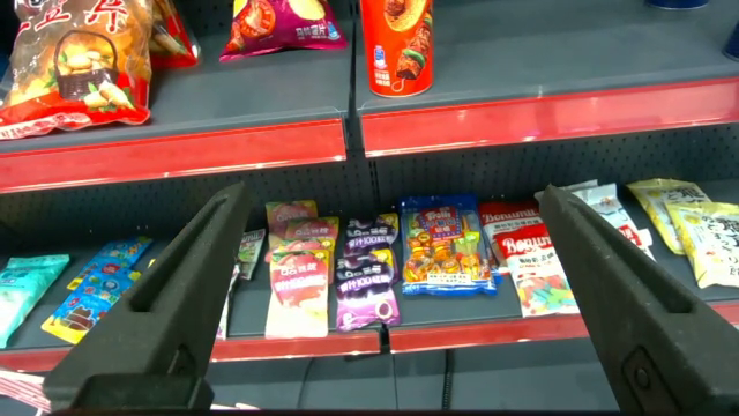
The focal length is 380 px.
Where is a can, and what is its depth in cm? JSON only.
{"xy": [396, 19], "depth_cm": 31.8}
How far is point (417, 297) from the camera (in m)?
0.661
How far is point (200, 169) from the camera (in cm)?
36.8
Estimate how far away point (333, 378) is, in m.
0.973
